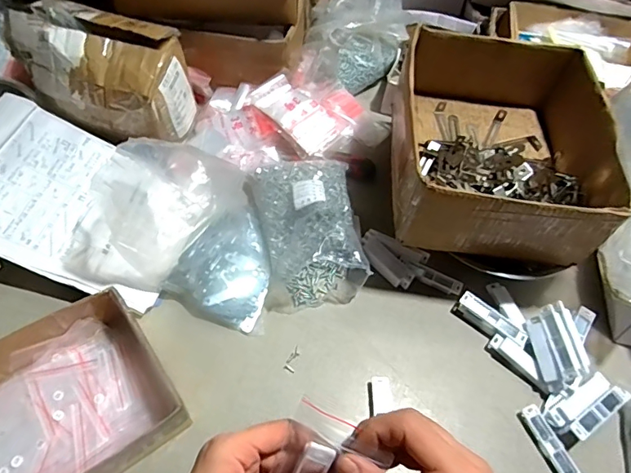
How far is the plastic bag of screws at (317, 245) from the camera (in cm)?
66.8
